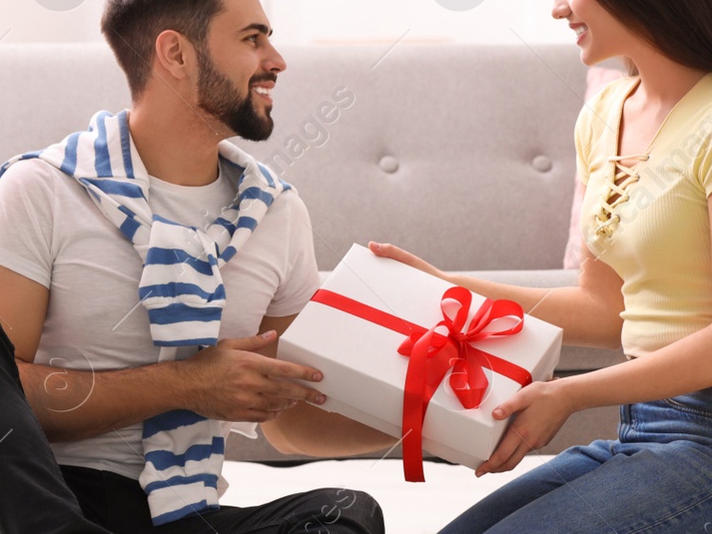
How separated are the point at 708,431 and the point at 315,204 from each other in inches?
49.3

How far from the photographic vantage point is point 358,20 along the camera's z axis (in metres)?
5.05

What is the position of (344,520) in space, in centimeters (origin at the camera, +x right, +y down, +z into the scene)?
(-1, 27, 170)

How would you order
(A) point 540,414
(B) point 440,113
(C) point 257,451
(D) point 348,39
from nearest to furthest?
(A) point 540,414, (C) point 257,451, (B) point 440,113, (D) point 348,39

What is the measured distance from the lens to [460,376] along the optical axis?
1.67 meters

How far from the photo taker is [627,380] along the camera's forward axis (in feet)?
5.35

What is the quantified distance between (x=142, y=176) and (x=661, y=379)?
24.5 inches

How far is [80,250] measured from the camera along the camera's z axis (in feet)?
5.65

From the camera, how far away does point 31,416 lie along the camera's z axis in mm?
1597

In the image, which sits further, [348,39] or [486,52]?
[348,39]

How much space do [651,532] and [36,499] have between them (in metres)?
0.65

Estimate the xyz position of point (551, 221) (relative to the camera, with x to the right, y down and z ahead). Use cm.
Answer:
(36, -9, 288)

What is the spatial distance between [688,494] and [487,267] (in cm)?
124

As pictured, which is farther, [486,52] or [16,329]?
[486,52]

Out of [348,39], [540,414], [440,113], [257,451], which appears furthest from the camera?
[348,39]

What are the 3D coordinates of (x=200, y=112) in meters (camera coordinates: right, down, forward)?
(-0.18, -0.18, 1.80)

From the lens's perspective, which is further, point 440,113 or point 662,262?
point 440,113

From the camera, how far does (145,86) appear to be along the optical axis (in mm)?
1814

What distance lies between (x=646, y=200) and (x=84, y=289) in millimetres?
628

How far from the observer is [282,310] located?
1889 millimetres

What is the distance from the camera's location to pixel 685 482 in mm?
1677

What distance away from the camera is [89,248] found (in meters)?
1.72

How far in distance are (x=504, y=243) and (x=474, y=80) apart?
33cm
